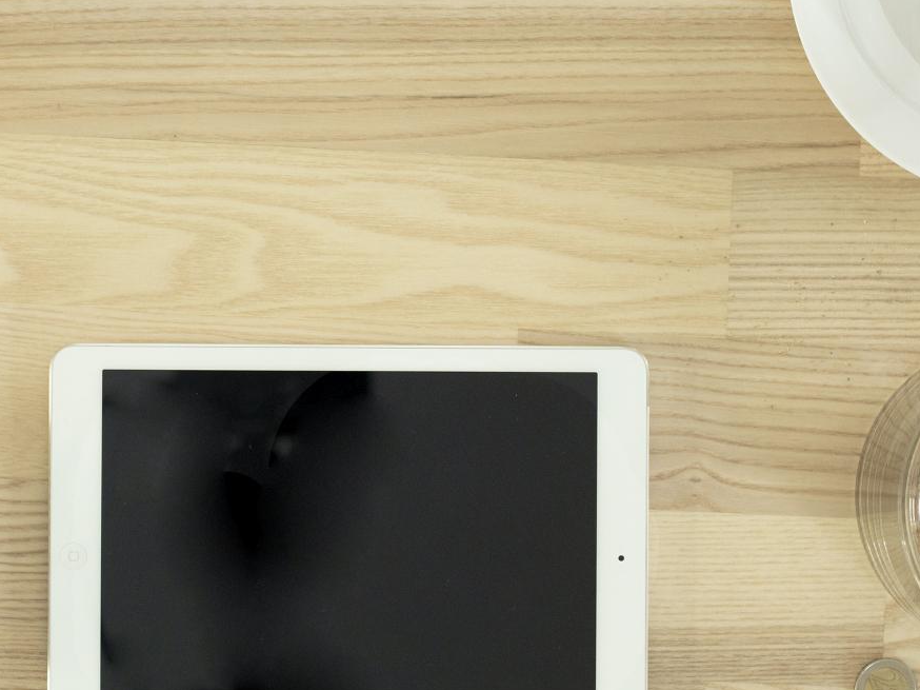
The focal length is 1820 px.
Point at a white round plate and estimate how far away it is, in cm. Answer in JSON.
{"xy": [904, 80], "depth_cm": 69.3}
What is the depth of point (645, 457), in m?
0.719
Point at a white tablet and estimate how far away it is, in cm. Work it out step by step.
Position in the image: (348, 557)
Edges: (53, 557), (643, 557)
Size in pixels = 643 − 53 = 590 px
Real size ≈ 23.2 cm
Depth = focal length × real size ÷ size in pixels = 1820 × 23.2 ÷ 590 = 71.6 cm
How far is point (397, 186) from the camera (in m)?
0.736
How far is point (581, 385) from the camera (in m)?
0.720
